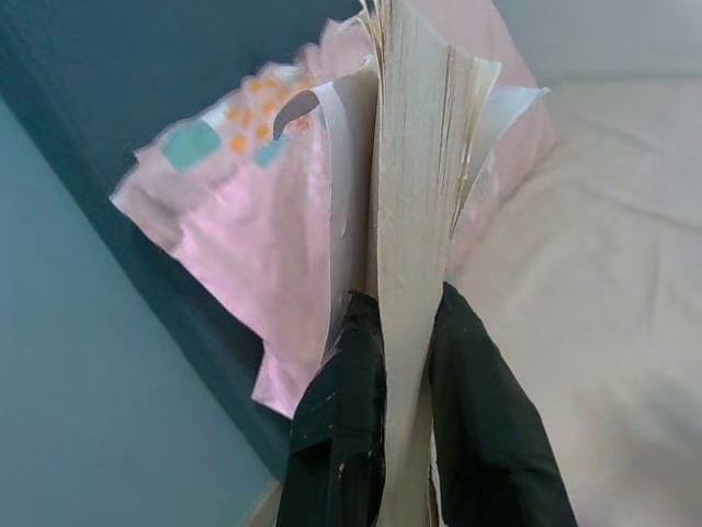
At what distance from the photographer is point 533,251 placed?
1.989ft

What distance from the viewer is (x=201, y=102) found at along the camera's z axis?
1.530 feet

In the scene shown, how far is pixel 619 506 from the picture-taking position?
35.0 centimetres

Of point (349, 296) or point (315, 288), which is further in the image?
point (315, 288)

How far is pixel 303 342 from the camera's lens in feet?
1.49

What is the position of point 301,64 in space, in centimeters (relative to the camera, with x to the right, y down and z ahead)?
(-5.5, -20.4, 46.1)

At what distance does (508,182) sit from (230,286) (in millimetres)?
434

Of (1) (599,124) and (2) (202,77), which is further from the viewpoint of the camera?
(1) (599,124)

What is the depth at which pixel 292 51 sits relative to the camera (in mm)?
548

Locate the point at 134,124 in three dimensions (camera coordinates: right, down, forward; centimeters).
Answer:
(-20.5, -12.9, 41.7)

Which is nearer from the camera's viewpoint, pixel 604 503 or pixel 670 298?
pixel 604 503

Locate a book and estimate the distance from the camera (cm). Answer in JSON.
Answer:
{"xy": [418, 165], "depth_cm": 8.9}

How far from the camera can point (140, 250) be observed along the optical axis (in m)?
0.46

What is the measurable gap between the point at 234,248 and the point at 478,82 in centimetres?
33.9

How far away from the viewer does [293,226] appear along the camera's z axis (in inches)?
16.30

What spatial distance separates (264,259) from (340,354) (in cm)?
34.9

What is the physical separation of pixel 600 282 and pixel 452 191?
518 millimetres

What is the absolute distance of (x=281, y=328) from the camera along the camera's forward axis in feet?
1.44
